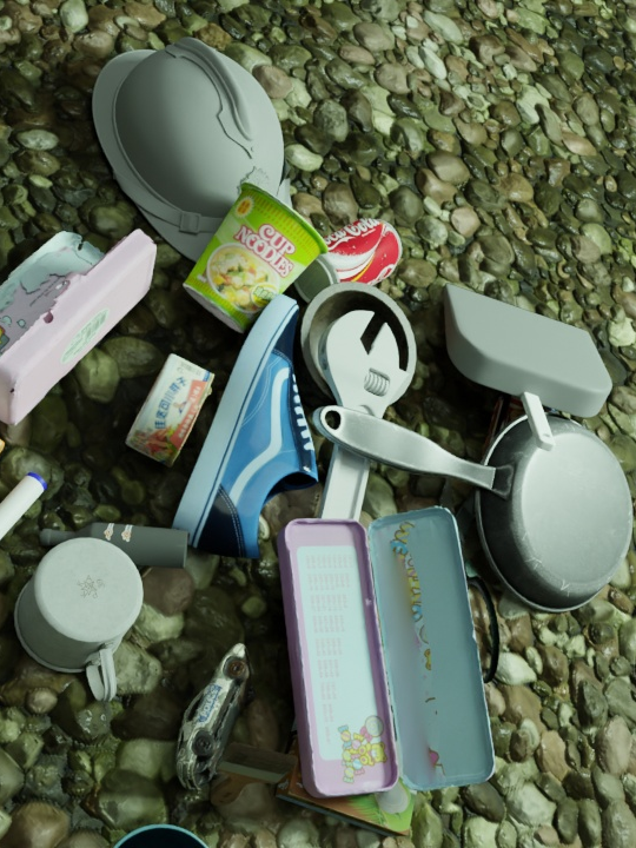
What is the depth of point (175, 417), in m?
0.869
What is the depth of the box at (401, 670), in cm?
83.3
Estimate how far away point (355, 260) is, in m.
1.022
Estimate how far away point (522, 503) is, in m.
0.942
